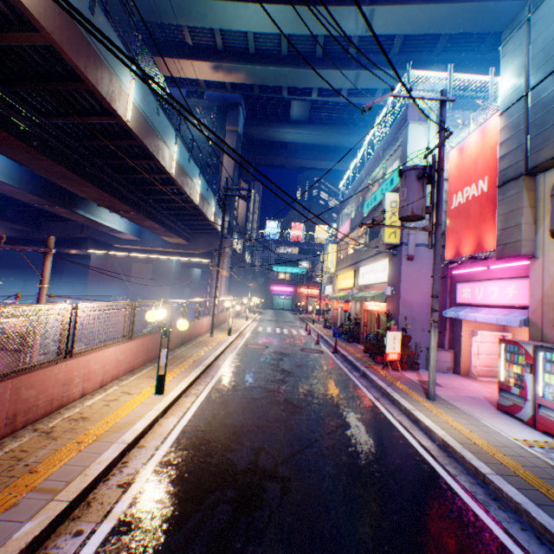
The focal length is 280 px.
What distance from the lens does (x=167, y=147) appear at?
603 inches

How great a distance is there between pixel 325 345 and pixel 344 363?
4.76 m

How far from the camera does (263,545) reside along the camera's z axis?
3.31m

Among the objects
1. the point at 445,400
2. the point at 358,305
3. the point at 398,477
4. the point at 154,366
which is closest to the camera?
the point at 398,477

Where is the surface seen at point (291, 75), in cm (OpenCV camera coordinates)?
(131, -1852, 2548)

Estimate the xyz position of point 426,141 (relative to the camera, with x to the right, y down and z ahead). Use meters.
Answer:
(7.26, -6.59, 13.48)

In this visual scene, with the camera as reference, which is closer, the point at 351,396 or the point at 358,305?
the point at 351,396

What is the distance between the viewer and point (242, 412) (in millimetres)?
6977

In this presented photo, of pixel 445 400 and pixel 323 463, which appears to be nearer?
pixel 323 463

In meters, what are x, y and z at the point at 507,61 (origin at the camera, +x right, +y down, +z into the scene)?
(7.74, -7.22, 9.30)

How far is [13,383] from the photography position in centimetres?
470

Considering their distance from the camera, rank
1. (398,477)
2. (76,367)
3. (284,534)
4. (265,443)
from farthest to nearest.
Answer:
1. (76,367)
2. (265,443)
3. (398,477)
4. (284,534)

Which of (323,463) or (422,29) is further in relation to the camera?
(422,29)

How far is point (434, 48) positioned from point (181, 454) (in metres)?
32.7

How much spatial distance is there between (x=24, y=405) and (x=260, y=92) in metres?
34.0

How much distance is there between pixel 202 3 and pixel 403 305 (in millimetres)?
24530

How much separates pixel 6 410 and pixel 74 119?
1137cm

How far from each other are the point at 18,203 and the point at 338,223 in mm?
30805

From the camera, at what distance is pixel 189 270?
4834cm

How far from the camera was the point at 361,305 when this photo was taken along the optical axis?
19.5 meters

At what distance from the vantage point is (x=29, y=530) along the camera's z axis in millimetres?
3033

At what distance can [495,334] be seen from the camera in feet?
39.7

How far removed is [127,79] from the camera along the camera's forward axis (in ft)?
36.4
